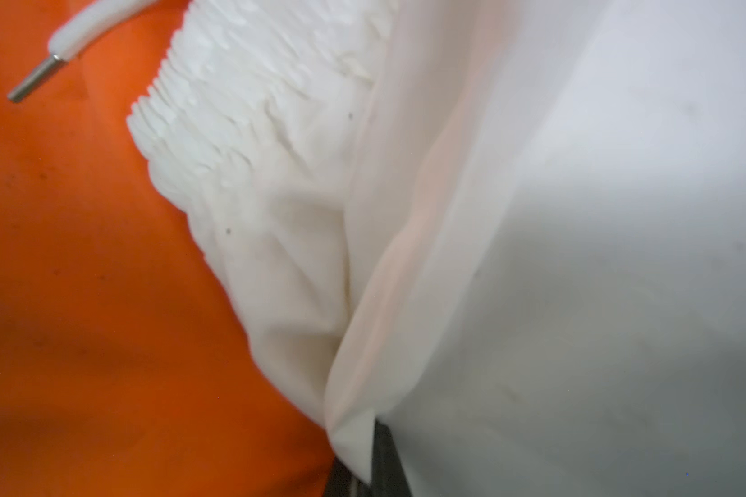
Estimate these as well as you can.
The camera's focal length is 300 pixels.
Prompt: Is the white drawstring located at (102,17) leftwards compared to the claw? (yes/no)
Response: Yes

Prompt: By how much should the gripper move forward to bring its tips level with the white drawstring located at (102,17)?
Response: 55 mm

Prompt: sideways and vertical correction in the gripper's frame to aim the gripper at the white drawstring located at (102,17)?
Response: Left 82 mm and up 111 mm

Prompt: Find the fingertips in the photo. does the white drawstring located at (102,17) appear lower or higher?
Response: Higher

